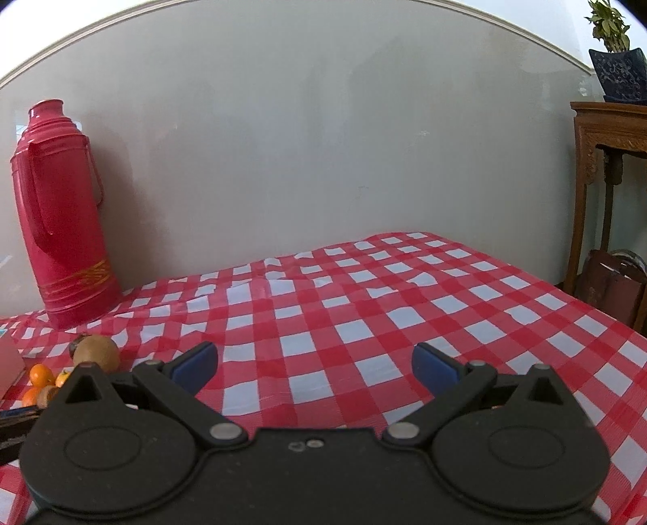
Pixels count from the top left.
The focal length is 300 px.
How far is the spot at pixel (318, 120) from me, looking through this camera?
48.5 centimeters
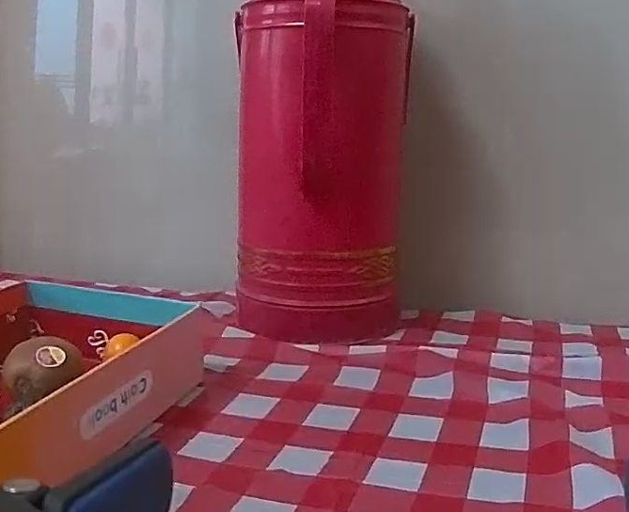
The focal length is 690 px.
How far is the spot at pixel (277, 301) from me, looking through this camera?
58.1 centimeters
